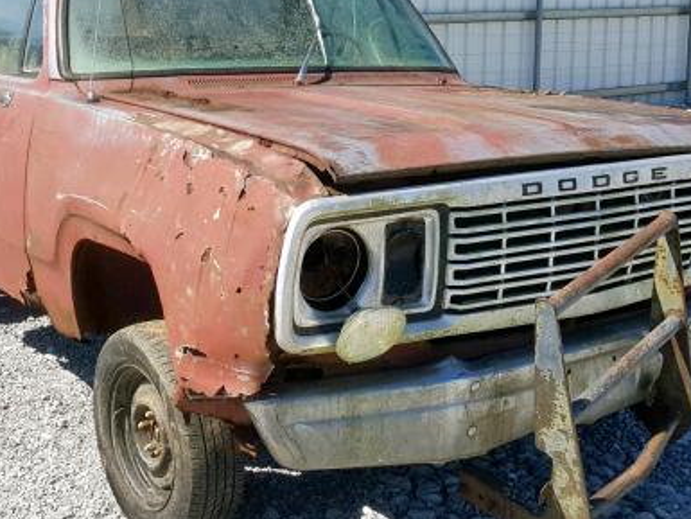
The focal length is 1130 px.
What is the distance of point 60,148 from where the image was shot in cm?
361

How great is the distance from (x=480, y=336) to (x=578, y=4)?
12590 mm

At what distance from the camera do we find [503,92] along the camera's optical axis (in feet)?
14.5

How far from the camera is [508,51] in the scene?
14.1m

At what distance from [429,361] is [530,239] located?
17.0 inches

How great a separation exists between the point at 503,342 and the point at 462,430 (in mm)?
325

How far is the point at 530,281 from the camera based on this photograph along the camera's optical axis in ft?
10.3

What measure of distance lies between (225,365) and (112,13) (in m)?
1.67

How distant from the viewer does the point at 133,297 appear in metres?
3.93

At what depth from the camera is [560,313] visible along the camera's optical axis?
2.97m

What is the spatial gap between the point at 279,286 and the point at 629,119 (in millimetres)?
1473

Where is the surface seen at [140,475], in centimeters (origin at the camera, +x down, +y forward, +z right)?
(67, 350, -64)

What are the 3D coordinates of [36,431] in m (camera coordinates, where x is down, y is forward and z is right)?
(0.67, 4.33, -1.19)

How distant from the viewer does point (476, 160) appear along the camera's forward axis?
9.76 feet

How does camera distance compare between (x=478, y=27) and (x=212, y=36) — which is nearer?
(x=212, y=36)

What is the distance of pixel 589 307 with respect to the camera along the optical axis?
3321mm

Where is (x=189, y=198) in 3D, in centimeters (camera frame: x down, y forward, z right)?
(-16, 297, -41)

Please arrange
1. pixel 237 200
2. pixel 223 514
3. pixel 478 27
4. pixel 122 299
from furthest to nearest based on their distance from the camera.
pixel 478 27, pixel 122 299, pixel 223 514, pixel 237 200

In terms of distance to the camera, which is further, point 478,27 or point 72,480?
point 478,27

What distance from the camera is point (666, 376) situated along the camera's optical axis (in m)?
3.40

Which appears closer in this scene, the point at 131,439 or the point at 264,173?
the point at 264,173

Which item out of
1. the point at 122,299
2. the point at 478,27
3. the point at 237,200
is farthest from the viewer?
the point at 478,27

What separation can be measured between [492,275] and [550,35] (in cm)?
1212
